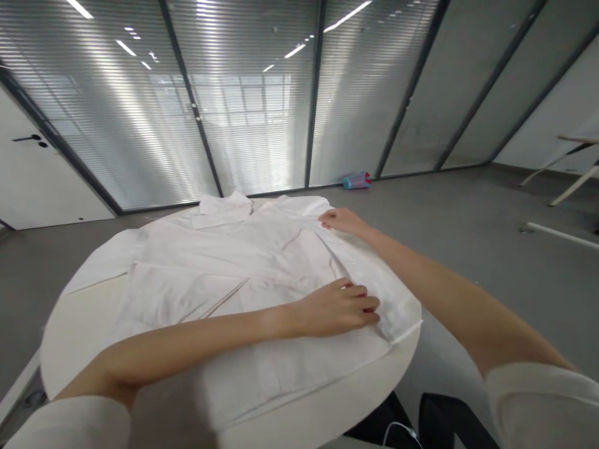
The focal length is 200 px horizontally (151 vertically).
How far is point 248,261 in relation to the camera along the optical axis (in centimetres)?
46.8

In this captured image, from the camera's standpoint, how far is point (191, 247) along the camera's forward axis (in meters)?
0.50

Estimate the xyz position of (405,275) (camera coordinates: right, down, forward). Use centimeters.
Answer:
(16.6, 10.8, 34.0)

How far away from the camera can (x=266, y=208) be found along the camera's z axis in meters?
0.68

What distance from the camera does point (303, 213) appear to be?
0.66 m

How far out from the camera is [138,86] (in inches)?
103.37

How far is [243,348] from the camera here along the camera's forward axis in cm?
28.0

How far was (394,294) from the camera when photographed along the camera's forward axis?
42.1cm

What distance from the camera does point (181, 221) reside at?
61.5 cm

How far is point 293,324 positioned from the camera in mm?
255

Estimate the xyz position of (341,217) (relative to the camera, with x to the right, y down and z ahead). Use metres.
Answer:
(0.089, -0.020, 0.443)

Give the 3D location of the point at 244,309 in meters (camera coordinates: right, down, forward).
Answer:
(-0.104, 0.210, 0.360)

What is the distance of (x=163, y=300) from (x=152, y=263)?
0.481 feet

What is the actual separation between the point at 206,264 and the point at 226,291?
11.2cm

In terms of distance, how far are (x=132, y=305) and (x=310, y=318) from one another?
1.188ft

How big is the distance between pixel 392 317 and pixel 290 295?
0.615ft
